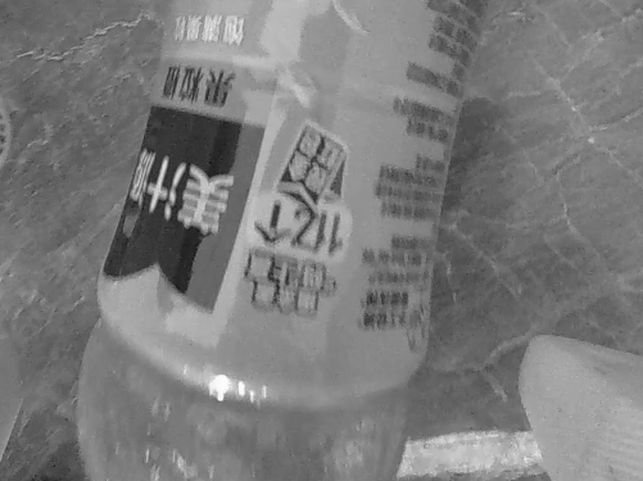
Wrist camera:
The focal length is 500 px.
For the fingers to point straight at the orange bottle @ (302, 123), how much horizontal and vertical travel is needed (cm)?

right by 0.4 centimetres / up by 4.8 centimetres

